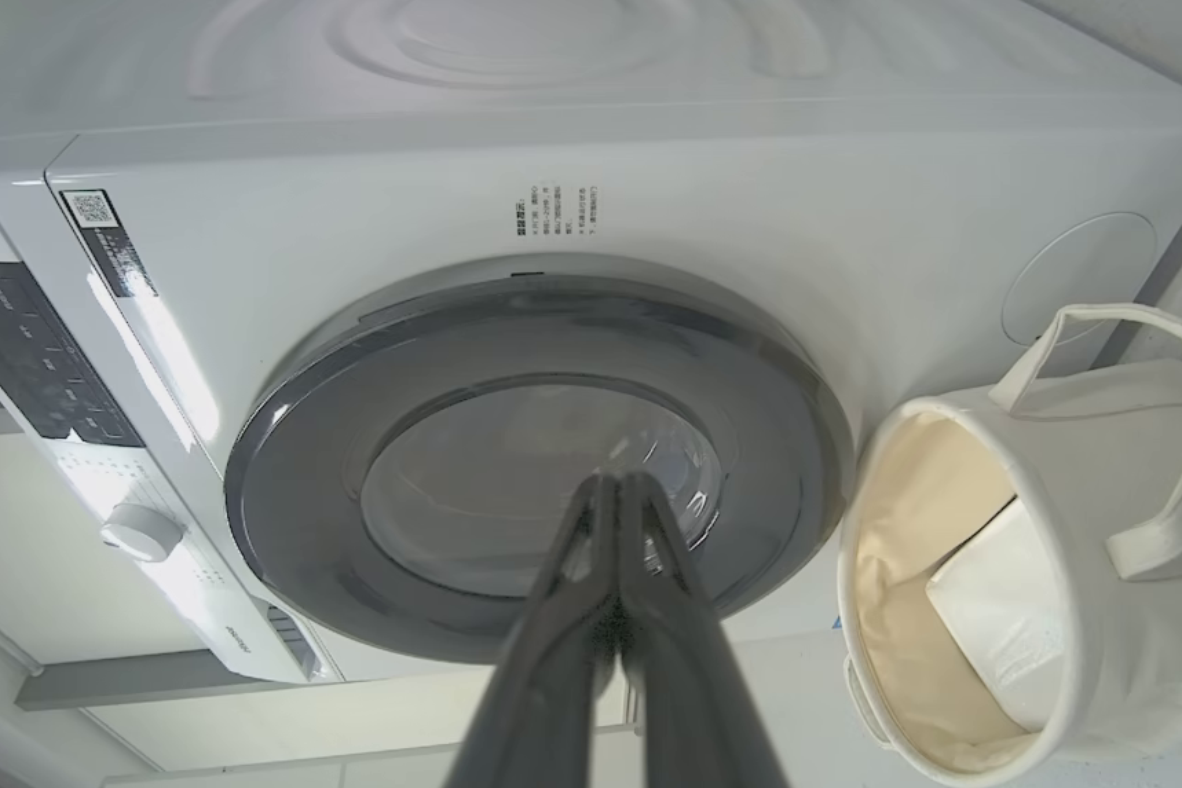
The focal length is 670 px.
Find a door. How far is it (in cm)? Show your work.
Position in the image: (295, 508)
Edges: (232, 525), (833, 398)
Apparent size = sqrt((833 - 232)**2 + (525 - 398)**2) = 614 px
True size ~ 43.8 cm
Distance from the camera = focal length * true size / apparent size = 670 * 43.8 / 614 = 47.8 cm
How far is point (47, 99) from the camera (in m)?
0.404
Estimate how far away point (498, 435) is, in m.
0.553
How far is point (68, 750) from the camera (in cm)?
185.5
